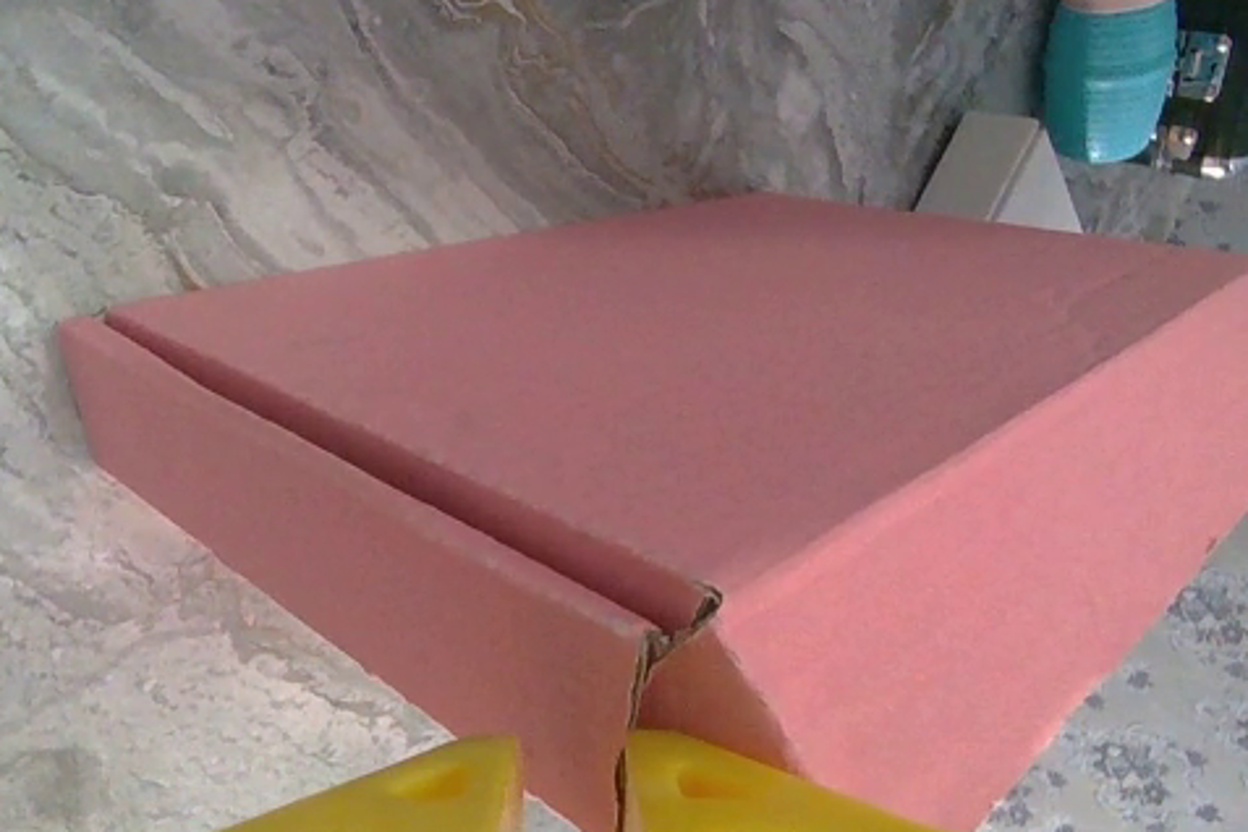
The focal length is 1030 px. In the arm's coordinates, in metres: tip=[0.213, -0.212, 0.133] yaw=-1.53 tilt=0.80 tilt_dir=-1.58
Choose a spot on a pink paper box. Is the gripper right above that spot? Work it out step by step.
Pink paper box: at (825, 490)
Going straight down, the gripper lands at: (33, 374)
Error right in the picture ≈ 0.039 m
Error up in the picture ≈ 0.015 m (as if seen from straight overhead; perspective puts the point's pixel below the landing spot)
Picture right, in the arm's axes = (cos(yaw), sin(yaw)) = (cos(-1.53), sin(-1.53)) = (0.041, -0.999)
Picture up, in the arm's axes = (-sin(yaw), cos(yaw)) = (0.999, 0.041)
Move = error right × picture right + error up × picture up = 0.039 × (0.041, -0.999) + 0.015 × (0.999, 0.041) = (0.017, -0.038) m
New position = tip + move = (0.213, -0.212) + (0.017, -0.038) = (0.230, -0.250) m
Distance to move = √(0.017² + (-0.038)²) = 0.042 m
Lined up (within 0.02 m)? 0.042 ≥ 0.02, so no
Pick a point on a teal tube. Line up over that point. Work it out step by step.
Teal tube: at (1115, 22)
Going straight down, the gripper lands at: (33, 374)
Error right in the picture ≈ 0.375 m
Error up in the picture ≈ 0.025 m
Picture right, in the arm's axes = (cos(yaw), sin(yaw)) = (cos(-1.53), sin(-1.53)) = (0.041, -0.999)
Picture up, in the arm's axes = (-sin(yaw), cos(yaw)) = (0.999, 0.041)
Move = error right × picture right + error up × picture up = 0.375 × (0.041, -0.999) + 0.025 × (0.999, 0.041) = (0.040, -0.374) m
New position = tip + move = (0.213, -0.212) + (0.040, -0.374) = (0.253, -0.586) m
Distance to move = √(0.040² + (-0.374)²) = 0.376 m
Lined up before moving (within 0.02 m)? 0.376 ≥ 0.02, so no
